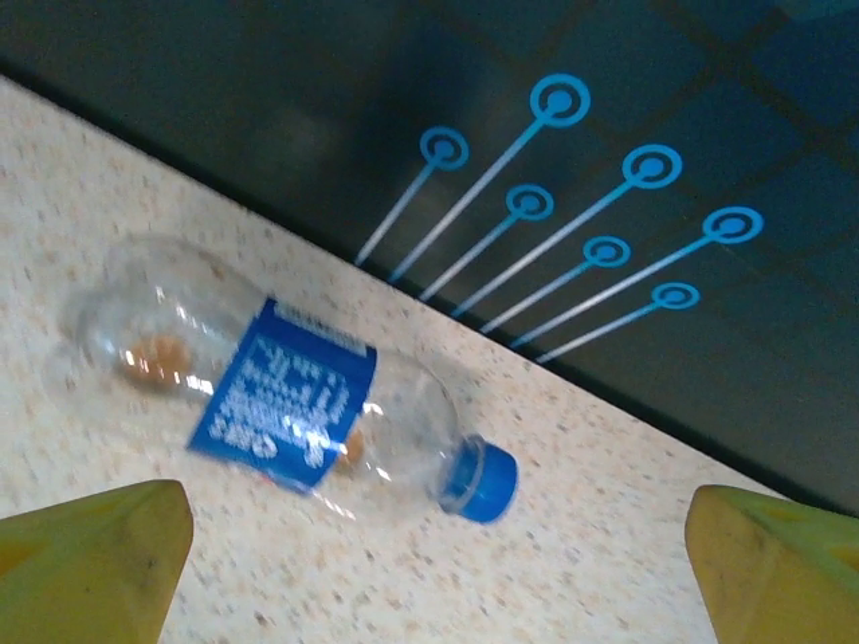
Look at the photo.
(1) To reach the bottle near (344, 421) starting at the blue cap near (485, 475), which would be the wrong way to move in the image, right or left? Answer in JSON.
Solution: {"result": "right"}
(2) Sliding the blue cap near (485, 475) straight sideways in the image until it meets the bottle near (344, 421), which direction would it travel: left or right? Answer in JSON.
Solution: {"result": "left"}
